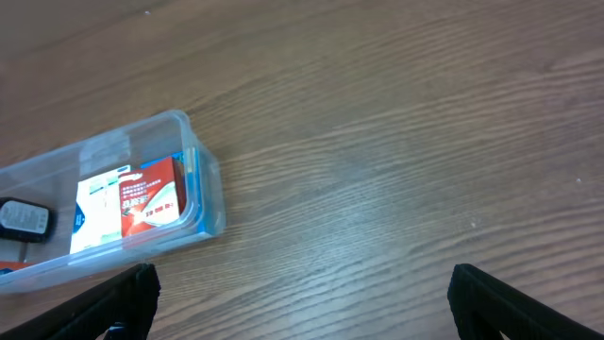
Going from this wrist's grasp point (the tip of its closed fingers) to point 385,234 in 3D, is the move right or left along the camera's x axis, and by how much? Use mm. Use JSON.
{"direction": "right", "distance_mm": 94}

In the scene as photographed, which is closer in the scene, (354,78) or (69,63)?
(354,78)

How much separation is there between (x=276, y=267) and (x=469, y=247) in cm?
20.4

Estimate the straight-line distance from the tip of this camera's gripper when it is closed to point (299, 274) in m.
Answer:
0.253

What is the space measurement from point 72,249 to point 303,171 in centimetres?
29.2

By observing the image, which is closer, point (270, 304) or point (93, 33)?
point (270, 304)

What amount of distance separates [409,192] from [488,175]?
0.282ft

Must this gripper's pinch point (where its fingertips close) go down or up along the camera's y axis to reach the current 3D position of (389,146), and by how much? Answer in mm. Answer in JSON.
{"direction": "up", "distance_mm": 61}

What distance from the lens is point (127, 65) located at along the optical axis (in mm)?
529

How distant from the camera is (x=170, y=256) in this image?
0.375 m

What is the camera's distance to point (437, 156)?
0.351 m

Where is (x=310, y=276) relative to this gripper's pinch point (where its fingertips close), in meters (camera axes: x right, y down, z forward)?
(0.013, 0.082, 0.236)

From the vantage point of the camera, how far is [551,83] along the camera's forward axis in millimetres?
355

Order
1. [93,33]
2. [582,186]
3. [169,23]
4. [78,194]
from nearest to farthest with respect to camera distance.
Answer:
[582,186] < [78,194] < [169,23] < [93,33]

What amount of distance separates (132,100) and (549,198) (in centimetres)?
57.5

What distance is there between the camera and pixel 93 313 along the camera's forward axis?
6.8 cm

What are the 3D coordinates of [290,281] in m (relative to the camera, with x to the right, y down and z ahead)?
(-0.010, 0.123, 0.334)

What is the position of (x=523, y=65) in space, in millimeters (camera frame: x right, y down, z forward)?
(274, -126, 371)

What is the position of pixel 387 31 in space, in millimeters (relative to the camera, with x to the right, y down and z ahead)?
(126, -196, 435)

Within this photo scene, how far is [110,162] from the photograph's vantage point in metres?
0.386

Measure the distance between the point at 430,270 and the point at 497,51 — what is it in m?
0.289

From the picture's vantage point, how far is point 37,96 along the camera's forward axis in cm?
55.1

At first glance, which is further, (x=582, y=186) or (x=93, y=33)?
(x=93, y=33)

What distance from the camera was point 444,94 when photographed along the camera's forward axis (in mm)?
378

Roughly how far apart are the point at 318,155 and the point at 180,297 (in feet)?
0.766

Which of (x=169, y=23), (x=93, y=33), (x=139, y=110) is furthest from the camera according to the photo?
(x=93, y=33)

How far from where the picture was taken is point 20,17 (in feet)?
1.819
